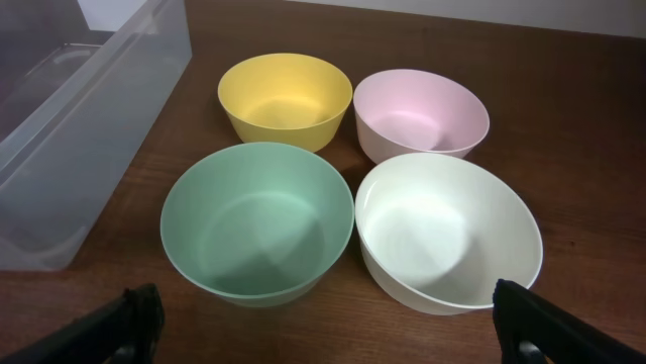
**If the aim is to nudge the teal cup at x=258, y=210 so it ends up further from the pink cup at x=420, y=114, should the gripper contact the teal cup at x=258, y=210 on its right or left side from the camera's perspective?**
Right.

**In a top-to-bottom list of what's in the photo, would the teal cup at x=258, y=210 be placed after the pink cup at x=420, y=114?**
Yes.

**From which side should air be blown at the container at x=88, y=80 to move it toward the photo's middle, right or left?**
Left.

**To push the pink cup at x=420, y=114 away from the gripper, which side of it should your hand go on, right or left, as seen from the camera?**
Left.

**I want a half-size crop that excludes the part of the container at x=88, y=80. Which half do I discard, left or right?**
Left.

